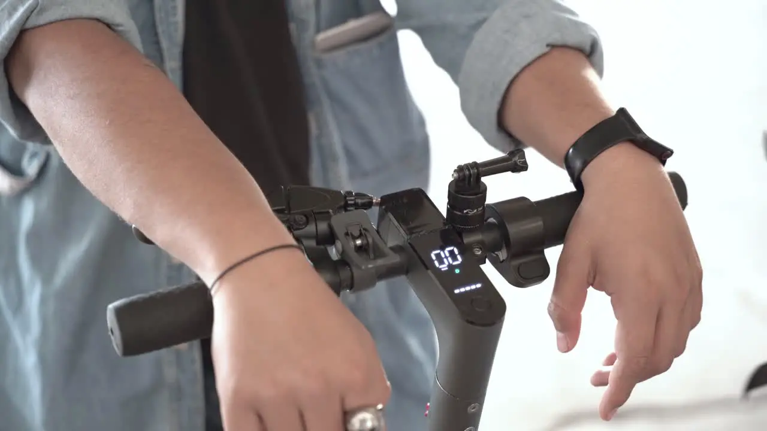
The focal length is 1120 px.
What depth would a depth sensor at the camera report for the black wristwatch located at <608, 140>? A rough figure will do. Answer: Maybe 82 centimeters.
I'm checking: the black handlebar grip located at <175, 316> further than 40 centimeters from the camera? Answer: Yes
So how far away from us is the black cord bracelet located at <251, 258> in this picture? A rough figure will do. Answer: About 68 centimeters from the camera.
